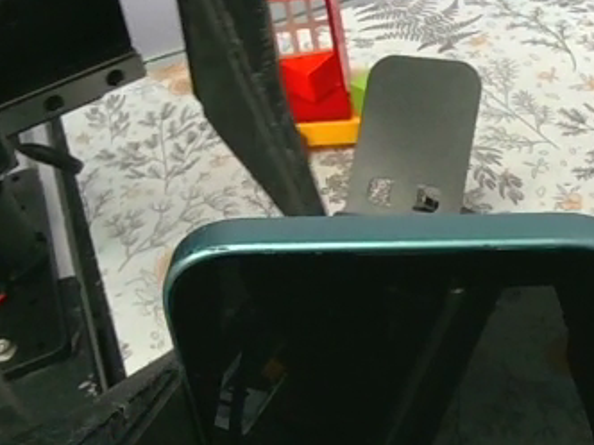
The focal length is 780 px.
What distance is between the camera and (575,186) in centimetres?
50.6

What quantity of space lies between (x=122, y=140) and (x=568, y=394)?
22.49 inches

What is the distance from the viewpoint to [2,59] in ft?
0.753

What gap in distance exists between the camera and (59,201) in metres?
0.599

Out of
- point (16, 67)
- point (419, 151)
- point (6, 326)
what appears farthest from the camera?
point (6, 326)

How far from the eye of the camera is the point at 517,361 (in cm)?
11.2

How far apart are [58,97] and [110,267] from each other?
1.014 ft

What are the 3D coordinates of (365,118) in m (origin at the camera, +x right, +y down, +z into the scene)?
(0.041, -0.059, 0.444)

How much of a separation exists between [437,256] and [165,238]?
0.459m

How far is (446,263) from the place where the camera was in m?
0.106

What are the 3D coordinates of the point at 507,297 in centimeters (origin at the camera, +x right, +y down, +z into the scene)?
(3.0, 1.1, 10.8)

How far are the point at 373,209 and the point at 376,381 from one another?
0.327 meters

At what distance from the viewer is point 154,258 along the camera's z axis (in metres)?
0.537

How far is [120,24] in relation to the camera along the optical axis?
24.4 cm

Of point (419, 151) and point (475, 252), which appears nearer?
point (475, 252)

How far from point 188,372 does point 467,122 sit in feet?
1.072

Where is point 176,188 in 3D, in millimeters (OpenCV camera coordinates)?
(-86, -24, 591)

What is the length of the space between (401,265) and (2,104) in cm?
16.6

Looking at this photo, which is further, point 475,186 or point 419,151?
point 475,186

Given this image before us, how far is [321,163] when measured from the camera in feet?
1.893

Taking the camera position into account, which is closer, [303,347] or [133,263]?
[303,347]

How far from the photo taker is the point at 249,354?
0.115 metres

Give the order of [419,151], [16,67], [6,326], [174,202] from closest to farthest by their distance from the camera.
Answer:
1. [16,67]
2. [419,151]
3. [6,326]
4. [174,202]
